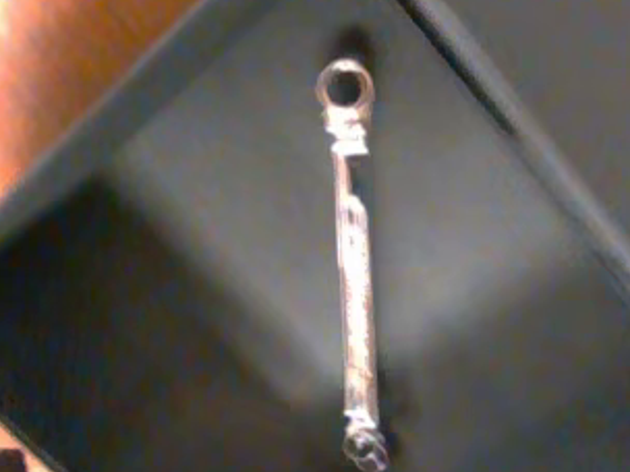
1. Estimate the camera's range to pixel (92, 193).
Around 27.5 centimetres.
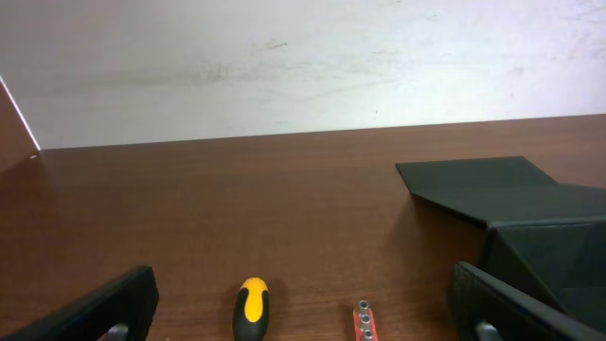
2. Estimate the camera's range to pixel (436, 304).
Around 27.5 centimetres.
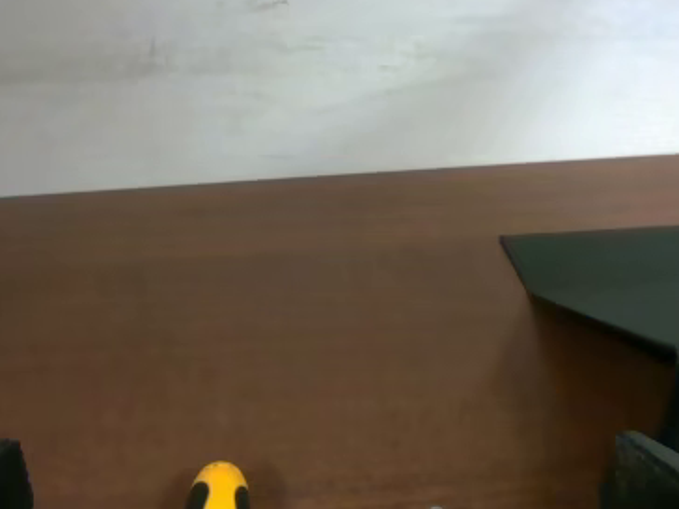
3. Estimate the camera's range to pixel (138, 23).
Around 53.4 centimetres.
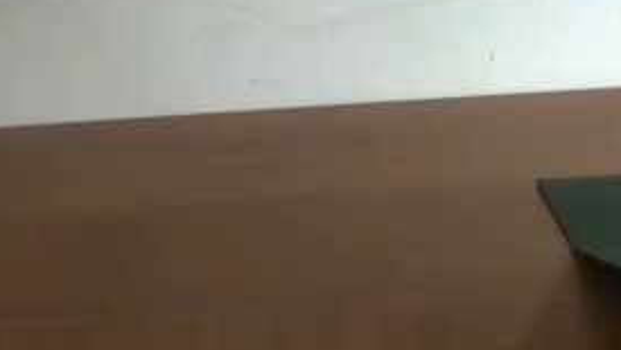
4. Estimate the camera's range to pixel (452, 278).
Around 40.5 centimetres.
